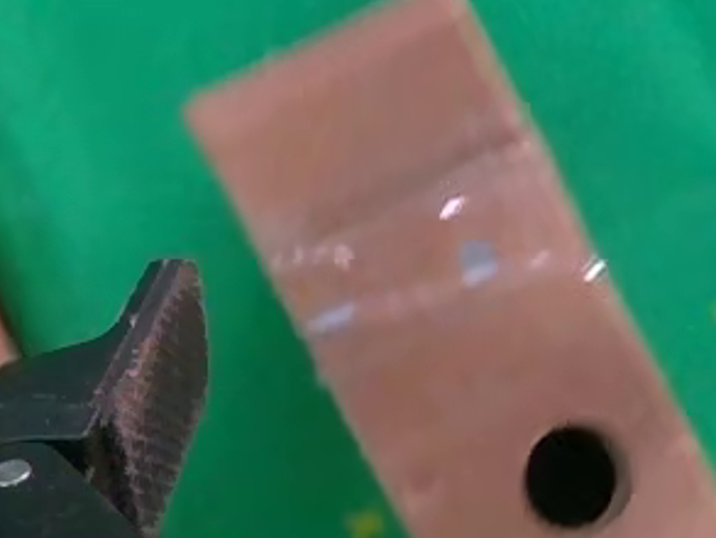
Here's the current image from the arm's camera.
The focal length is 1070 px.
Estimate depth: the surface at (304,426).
That's 44.0 cm.
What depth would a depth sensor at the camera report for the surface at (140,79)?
The surface at (140,79) sits about 42.5 cm away.
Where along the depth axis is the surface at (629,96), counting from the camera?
Estimated at 42.5 cm.
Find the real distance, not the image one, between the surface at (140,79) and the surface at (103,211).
Roughly 5.4 cm in a straight line.
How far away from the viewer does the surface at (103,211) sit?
Maybe 43.0 cm.
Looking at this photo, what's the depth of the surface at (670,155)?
It's 42.8 cm away.
